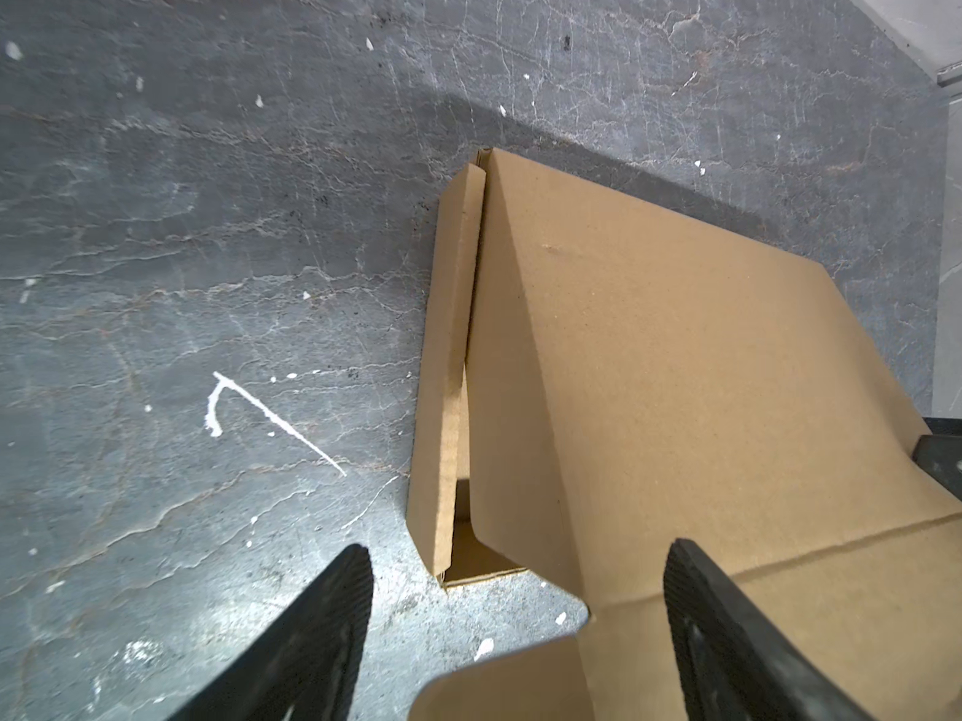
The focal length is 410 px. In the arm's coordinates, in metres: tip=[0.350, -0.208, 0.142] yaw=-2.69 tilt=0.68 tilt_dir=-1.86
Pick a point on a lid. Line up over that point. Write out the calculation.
Lid: at (665, 367)
Spot straight below the gripper: (390, 446)
Offset right in the picture ≈ 0.077 m
Offset up in the picture ≈ 0.040 m
Picture right, in the arm's axes = (cos(yaw), sin(yaw)) = (cos(-2.69), sin(-2.69)) = (-0.900, -0.436)
Picture up, in the arm's axes = (-sin(yaw), cos(yaw)) = (0.436, -0.900)
Move = offset right * picture right + offset up * picture up = 0.077 * (-0.900, -0.436) + 0.040 * (0.436, -0.900) = (-0.052, -0.070) m
New position = tip + move = (0.350, -0.208) + (-0.052, -0.070) = (0.298, -0.278) m
Distance to move = sqrt((-0.052)^2 + (-0.070)^2) = 0.087 m
Already lined up (within 0.02 m)? 0.087 >= 0.02, so no
